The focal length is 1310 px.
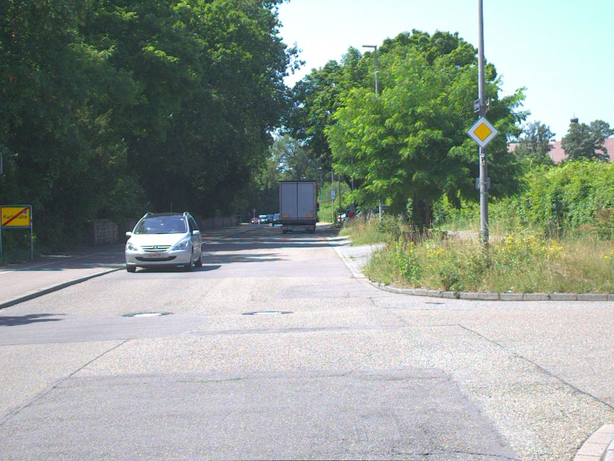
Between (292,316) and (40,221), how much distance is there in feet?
77.1

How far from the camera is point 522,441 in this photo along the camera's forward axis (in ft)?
26.7

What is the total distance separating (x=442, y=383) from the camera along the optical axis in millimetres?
10759

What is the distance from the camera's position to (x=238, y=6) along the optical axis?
230 feet

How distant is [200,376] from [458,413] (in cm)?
324

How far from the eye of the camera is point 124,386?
36.4 feet

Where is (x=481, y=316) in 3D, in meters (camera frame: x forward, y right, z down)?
(18.02, 2.39, 1.17)

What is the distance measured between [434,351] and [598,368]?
213cm

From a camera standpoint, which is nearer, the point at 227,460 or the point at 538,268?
the point at 227,460

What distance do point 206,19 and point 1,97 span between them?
31208 mm

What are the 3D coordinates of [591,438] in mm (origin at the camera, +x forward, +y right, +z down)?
(8203, 1773, 1288)

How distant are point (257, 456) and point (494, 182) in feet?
114

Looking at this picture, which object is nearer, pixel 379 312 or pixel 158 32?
pixel 379 312

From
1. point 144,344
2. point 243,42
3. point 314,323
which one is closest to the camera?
point 144,344

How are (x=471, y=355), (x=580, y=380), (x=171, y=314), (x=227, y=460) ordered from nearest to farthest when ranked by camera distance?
(x=227, y=460)
(x=580, y=380)
(x=471, y=355)
(x=171, y=314)

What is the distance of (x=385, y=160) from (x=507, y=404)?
3209 cm

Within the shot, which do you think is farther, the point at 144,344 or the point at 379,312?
the point at 379,312

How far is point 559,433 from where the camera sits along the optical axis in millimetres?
8370

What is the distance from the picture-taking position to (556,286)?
20711 mm

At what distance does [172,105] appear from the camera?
197 ft

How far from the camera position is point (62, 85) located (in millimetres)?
42037

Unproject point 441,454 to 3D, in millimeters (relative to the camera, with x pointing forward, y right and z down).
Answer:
(7891, 805, 1333)

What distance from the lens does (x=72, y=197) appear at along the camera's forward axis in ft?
168
